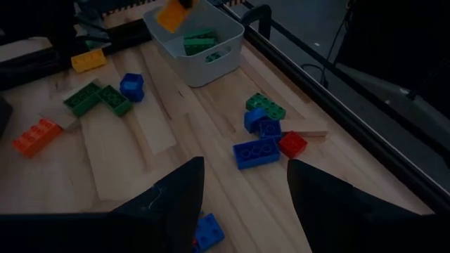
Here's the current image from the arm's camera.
[INFO] the orange block at (x=33, y=140) depth along approach from the fingertips: 24cm.
[INFO] the orange block at (x=33, y=140) left/right of gripper: Left.
[INFO] the blue brick at (x=256, y=153) lateral offset from jaws: Right by 3cm.
[INFO] gripper approach distance the blue brick at (x=256, y=153): 21cm.
